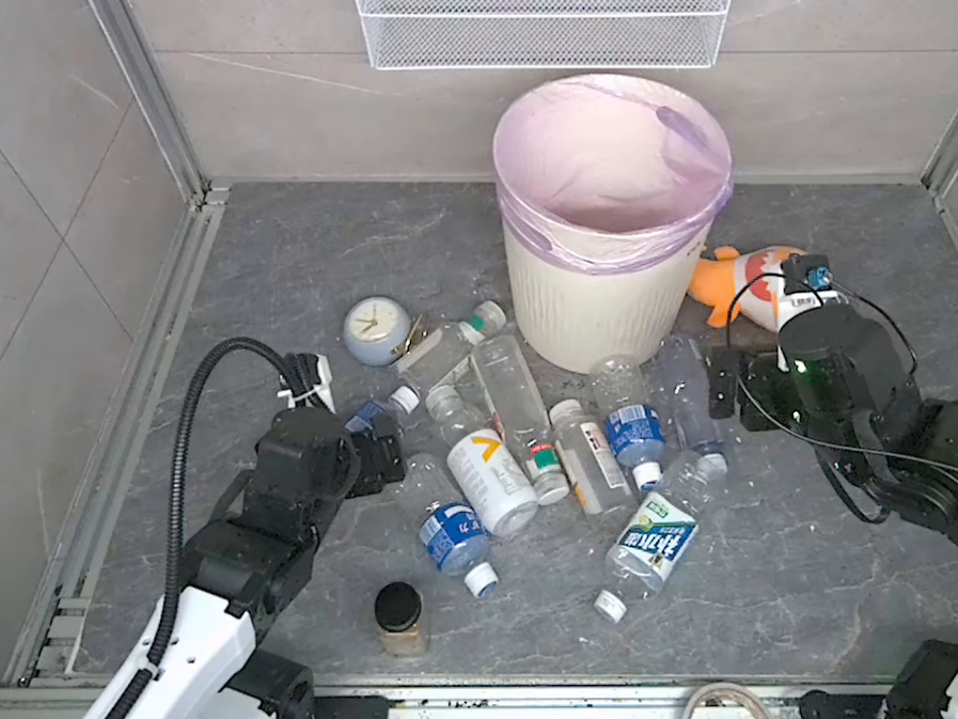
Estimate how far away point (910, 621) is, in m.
0.828
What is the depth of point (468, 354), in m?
0.976
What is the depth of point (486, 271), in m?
1.122
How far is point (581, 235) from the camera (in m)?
0.778
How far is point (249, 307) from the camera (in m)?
1.084
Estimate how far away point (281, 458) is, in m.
0.600
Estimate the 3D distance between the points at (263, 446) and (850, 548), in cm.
65.3
